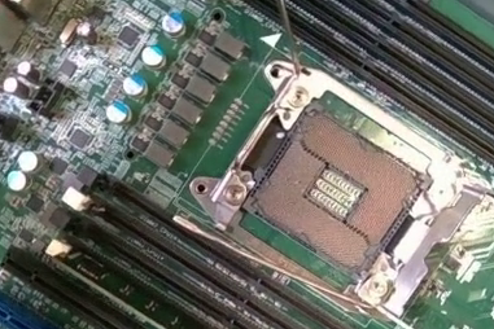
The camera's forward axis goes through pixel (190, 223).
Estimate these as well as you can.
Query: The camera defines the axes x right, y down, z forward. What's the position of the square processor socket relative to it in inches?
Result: [2.3, -0.5, 8.2]
